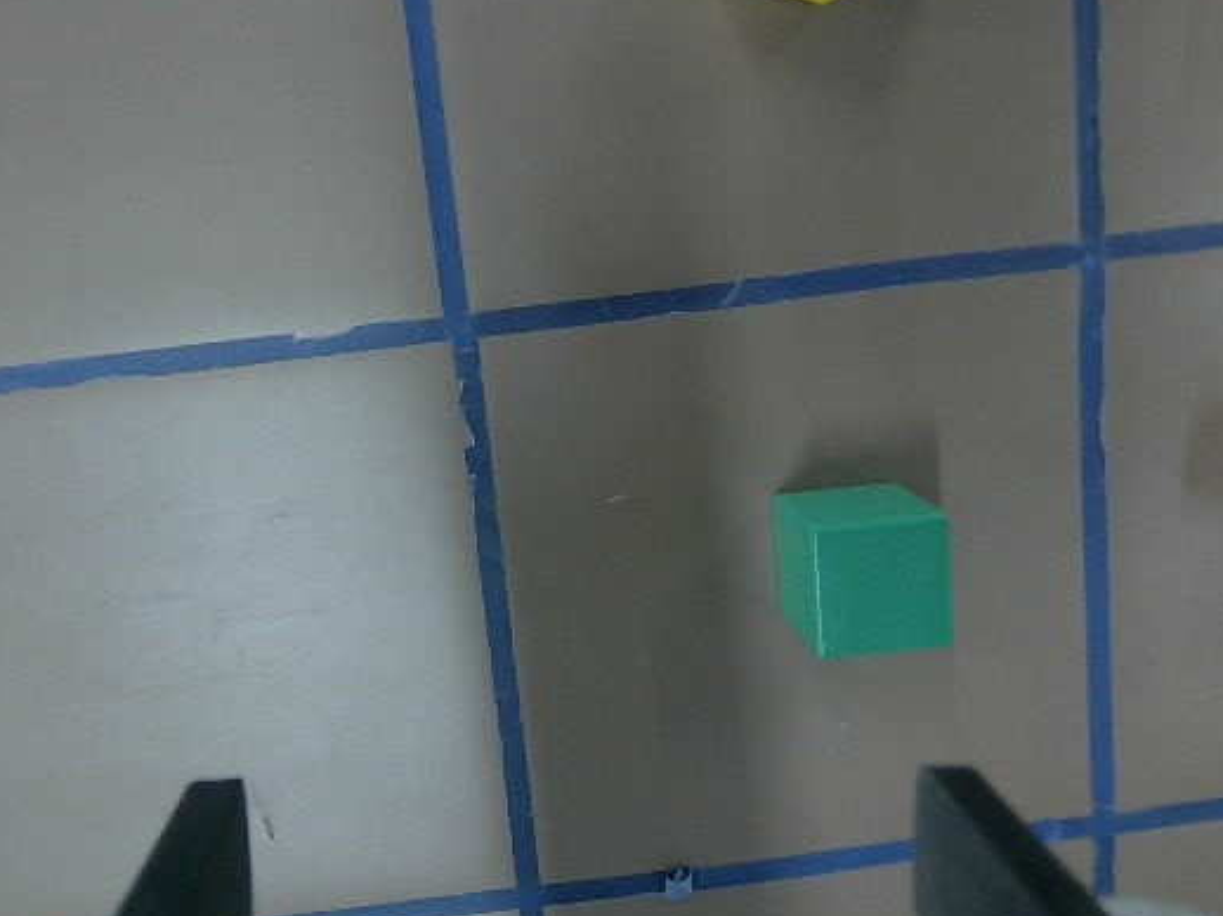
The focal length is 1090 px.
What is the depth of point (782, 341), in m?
0.42
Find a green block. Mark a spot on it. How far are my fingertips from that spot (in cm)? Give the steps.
Where the fingertips would meet: at (572, 798), depth ≈ 16.0 cm
Green block: at (862, 553), depth ≈ 38.2 cm
Forward = object depth − fingertip depth = 38.2 − 16.0 = 22.2 cm
Right of the fingertips ≈ 11.8 cm
Down from the fingertips ≈ -0.6 cm
Total distance = √(forward² + right² + down²) = √(22.2² + 11.8² + (-0.6)²) = 25.1 cm
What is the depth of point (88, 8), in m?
0.40
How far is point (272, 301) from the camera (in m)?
0.41
